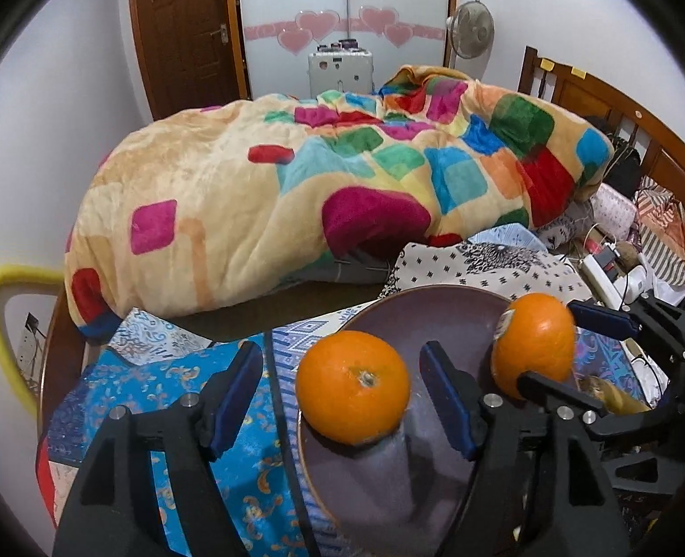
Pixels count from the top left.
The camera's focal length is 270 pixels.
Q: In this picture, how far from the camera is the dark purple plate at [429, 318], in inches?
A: Around 7.5 inches.
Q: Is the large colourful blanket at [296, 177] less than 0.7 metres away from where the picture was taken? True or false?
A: True.
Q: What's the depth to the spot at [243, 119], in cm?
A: Around 58.7 centimetres.
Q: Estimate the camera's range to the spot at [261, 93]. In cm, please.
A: Around 145.1 centimetres.
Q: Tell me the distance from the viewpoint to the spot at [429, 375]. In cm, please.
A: Around 10.1 centimetres.
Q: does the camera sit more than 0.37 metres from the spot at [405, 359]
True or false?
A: False.
